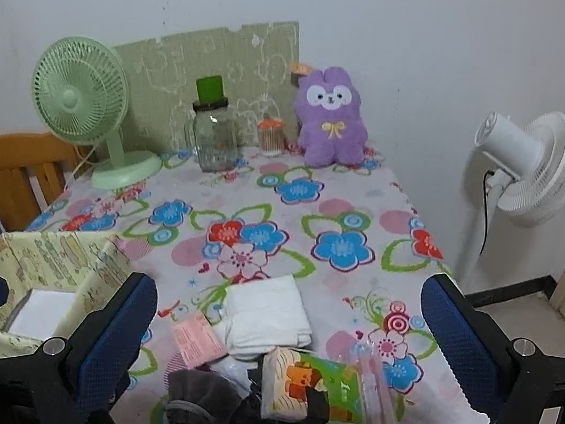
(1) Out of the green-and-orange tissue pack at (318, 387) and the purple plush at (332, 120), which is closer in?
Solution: green-and-orange tissue pack
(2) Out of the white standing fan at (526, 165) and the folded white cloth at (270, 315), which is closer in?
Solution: folded white cloth
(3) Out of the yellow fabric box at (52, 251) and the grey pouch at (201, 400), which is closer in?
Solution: grey pouch
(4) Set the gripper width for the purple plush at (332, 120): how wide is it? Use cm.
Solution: 13.0
